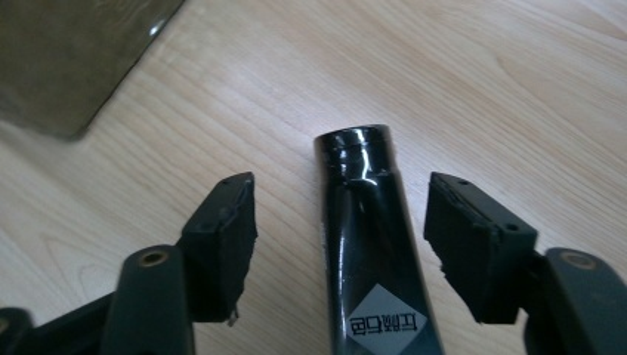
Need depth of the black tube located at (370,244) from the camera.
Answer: 5.6 in
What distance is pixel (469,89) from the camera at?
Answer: 7.2 in
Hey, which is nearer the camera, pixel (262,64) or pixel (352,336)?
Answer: Pixel (352,336)
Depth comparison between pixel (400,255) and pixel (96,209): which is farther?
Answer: Pixel (96,209)
